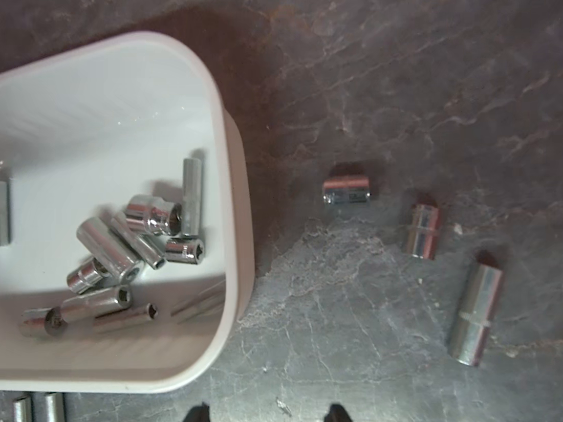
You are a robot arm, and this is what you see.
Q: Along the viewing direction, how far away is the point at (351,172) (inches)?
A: about 8.1 in
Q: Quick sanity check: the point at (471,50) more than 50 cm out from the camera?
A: nope
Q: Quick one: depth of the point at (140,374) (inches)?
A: about 6.5 in
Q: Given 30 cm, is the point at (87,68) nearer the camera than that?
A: yep
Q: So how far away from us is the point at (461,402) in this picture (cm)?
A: about 18.6 cm
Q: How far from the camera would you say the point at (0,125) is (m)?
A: about 0.228 m
